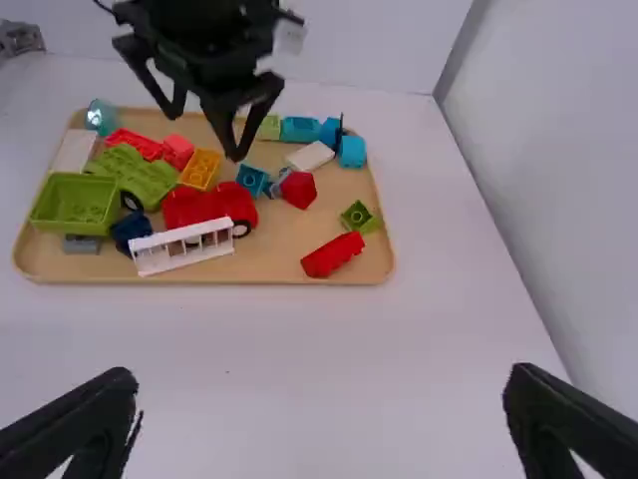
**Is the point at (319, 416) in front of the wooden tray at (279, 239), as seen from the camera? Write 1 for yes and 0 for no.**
1

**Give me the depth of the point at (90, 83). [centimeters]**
~55.2 cm.

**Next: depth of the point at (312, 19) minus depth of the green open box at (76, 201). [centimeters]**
~19.2 cm.

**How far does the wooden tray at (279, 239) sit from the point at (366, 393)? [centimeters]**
~18.5 cm.

